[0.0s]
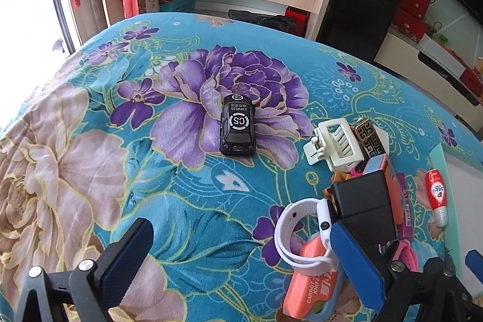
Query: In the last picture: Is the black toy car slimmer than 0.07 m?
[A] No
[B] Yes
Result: B
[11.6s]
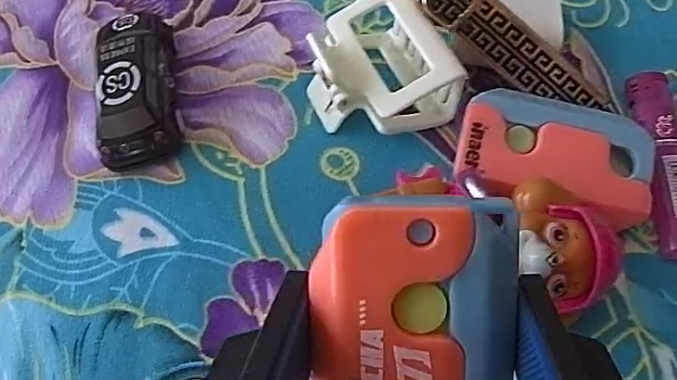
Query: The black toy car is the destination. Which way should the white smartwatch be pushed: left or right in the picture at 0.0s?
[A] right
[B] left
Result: B
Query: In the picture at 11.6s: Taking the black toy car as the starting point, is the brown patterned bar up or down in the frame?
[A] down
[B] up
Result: B
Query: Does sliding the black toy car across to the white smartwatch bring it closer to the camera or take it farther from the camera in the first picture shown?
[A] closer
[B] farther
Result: A
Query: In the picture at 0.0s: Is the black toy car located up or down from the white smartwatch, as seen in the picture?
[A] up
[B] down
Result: A
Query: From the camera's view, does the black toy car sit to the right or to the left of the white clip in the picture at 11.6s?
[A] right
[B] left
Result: B
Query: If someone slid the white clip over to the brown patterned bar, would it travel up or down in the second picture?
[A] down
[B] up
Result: B
